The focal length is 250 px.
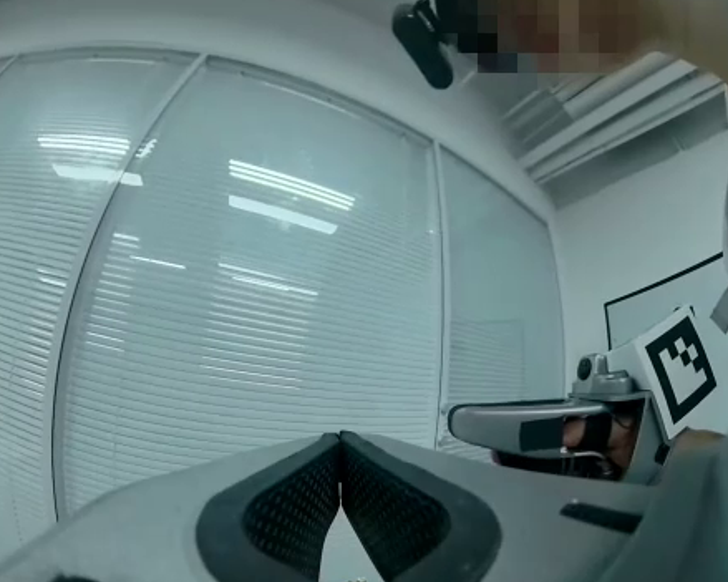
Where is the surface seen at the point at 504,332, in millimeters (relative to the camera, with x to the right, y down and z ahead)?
(626, 174, 1043)

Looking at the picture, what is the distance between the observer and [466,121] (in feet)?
4.725

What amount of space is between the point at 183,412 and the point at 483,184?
1.612m

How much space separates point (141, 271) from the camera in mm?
471

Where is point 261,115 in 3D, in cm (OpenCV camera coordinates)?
(-34.6, -64.0, 75.5)

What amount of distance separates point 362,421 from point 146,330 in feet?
2.000

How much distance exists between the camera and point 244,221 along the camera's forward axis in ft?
2.081

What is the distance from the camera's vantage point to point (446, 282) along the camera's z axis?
0.914 m

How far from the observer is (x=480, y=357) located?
918 mm

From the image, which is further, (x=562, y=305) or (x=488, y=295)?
(x=562, y=305)

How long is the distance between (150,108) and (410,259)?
1.036 m

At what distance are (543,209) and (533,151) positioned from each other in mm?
420

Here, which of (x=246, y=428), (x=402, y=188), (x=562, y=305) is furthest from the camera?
(x=562, y=305)

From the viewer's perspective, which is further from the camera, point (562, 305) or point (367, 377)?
point (562, 305)

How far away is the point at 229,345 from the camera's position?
1.767 ft

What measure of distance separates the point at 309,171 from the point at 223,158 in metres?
0.277

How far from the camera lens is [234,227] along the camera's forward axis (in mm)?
616

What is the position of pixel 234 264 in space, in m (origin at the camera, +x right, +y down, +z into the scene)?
(-0.333, -0.074, 0.594)

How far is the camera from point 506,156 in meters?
1.581

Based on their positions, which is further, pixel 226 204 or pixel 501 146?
pixel 501 146

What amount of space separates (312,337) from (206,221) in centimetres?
42.9

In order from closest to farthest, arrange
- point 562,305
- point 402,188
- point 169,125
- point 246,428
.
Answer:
1. point 246,428
2. point 169,125
3. point 402,188
4. point 562,305

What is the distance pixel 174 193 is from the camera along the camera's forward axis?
1.815 feet
